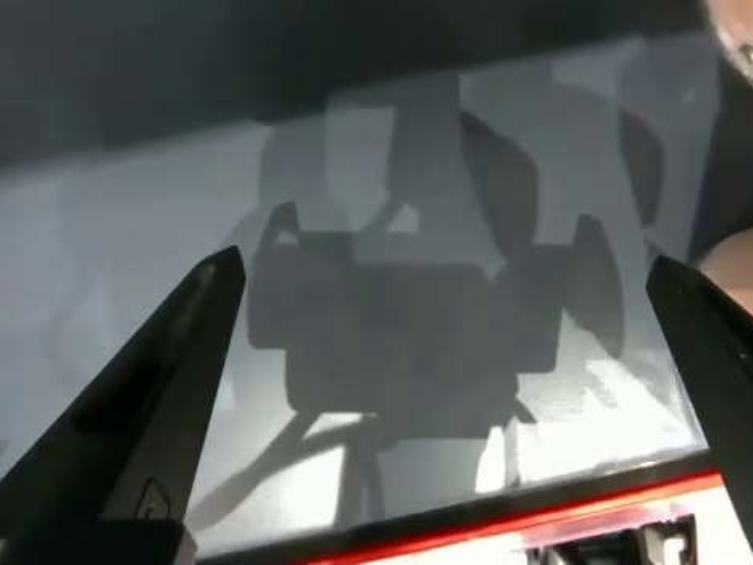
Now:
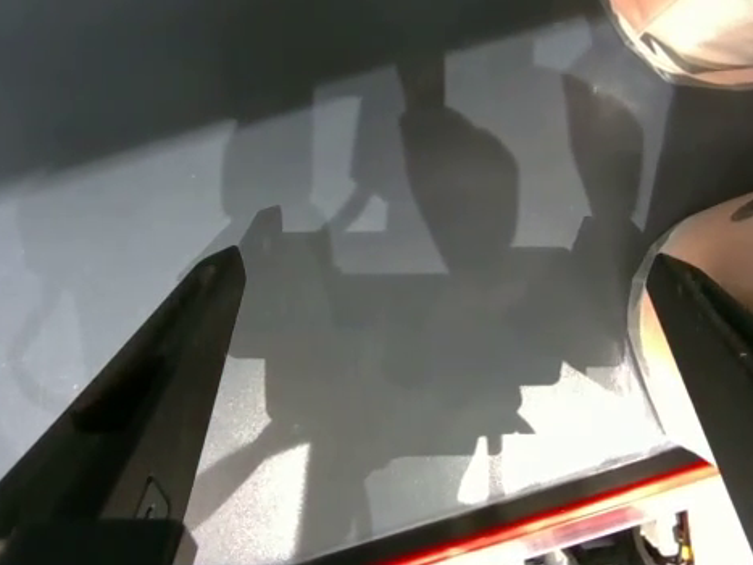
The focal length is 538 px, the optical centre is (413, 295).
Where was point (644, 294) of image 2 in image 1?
hidden
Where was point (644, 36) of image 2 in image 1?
[743, 47]
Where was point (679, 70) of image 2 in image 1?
out of view
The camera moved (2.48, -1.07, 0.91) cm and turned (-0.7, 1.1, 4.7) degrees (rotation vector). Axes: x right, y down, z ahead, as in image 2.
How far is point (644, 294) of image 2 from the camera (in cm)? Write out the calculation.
Match in image 1: hidden, so can't triangulate
Depth by eye ≈ 16.2 cm
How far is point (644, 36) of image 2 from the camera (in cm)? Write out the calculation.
Match in image 1: (743, 47)
Lens distortion: small
Without the rotation = (743, 47) rotated by (0.7, -1.1, -4.7) degrees = (709, 16)
Shift in x = 709 − 644 = 65 px
Pixels from centre = 709 − 413 = 296 px
Depth = (focal length × move right − pixels from centre × move ahead) / shift = (538 × 2.48 − 296 × 0.91) / 65 = (1334.24 − 269.36) / 65 = 1064.88 / 65 = 16.4 cm
